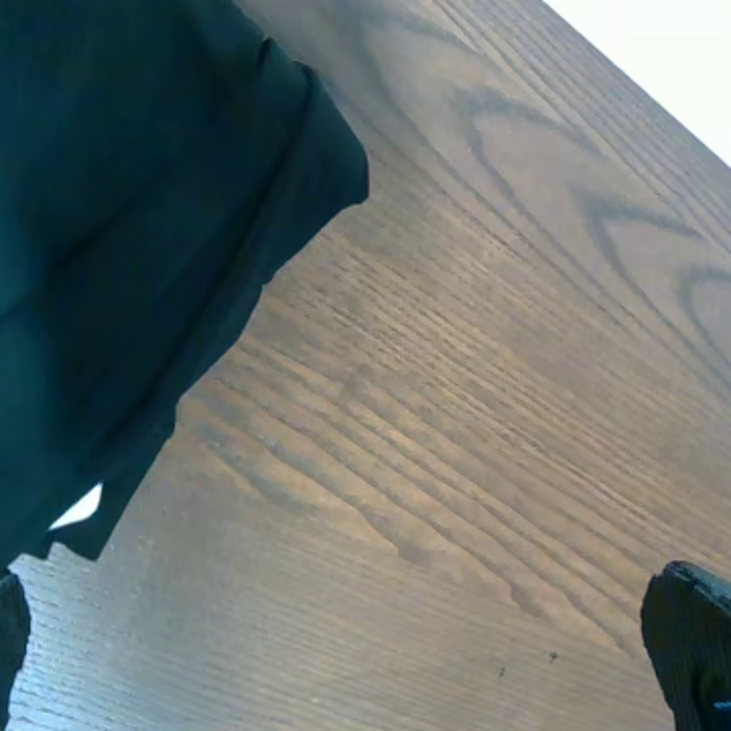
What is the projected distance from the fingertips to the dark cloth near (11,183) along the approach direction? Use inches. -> 5.1 inches
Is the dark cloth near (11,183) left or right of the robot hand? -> Left
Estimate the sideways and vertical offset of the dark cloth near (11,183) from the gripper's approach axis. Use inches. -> 3.8 inches to the left and 1.4 inches up
